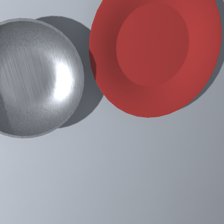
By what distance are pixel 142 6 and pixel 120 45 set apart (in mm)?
57

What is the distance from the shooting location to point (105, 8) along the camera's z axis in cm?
33.9

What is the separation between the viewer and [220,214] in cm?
53.8

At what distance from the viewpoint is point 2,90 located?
1.069 ft

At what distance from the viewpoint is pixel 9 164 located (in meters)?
0.357

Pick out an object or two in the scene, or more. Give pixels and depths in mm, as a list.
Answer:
- plate (154,46): 390 mm
- bowl (22,78): 332 mm

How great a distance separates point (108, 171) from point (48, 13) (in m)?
0.243

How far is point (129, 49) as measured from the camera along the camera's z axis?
14.83 inches

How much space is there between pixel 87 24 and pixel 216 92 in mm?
238

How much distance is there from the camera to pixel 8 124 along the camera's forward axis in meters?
0.325

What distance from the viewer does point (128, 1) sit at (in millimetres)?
353

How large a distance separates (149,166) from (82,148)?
121 mm

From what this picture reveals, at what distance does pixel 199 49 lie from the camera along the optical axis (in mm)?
412

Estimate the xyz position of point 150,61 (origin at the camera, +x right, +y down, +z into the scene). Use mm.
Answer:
(53, -70, 394)

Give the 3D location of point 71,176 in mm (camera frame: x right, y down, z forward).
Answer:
(-61, 95, 398)
